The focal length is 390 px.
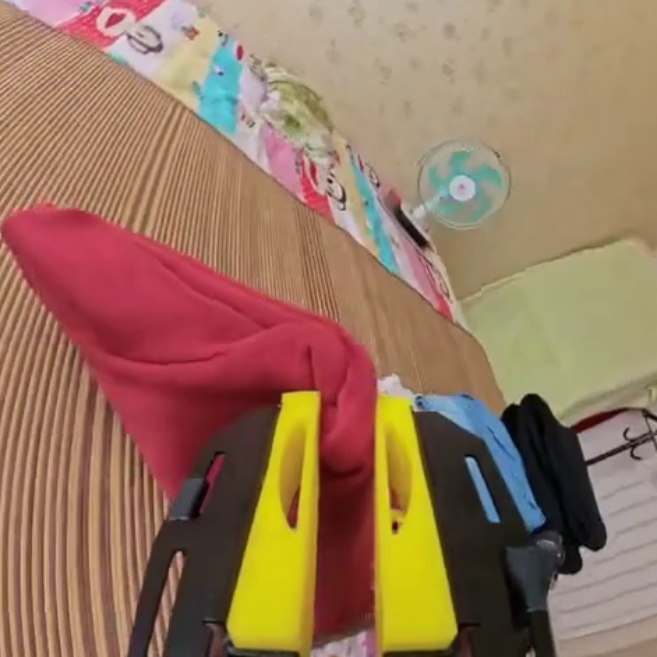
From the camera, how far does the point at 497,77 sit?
1.420m

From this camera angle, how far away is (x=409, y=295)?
115.0 cm

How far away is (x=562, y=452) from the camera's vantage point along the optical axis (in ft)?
2.461

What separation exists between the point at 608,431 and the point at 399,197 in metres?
1.870

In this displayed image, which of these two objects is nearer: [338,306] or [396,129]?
[338,306]

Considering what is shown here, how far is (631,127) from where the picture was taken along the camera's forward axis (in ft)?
5.166

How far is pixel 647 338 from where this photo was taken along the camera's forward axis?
1794mm

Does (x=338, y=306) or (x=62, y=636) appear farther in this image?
(x=338, y=306)

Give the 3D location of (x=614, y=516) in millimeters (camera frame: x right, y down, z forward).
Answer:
(1793, 1105, 1842)

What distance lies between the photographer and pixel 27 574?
0.181m

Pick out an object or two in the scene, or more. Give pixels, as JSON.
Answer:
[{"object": "red long sleeve shirt", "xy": [193, 332]}]

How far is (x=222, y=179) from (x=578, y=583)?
9.039 feet

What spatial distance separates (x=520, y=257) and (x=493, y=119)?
98.8 centimetres

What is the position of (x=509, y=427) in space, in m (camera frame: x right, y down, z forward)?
(0.419, 0.218, 0.822)

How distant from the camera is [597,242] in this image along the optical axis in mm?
2234

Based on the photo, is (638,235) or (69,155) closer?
(69,155)

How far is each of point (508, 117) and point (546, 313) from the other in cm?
118.3

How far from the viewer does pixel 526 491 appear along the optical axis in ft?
2.301
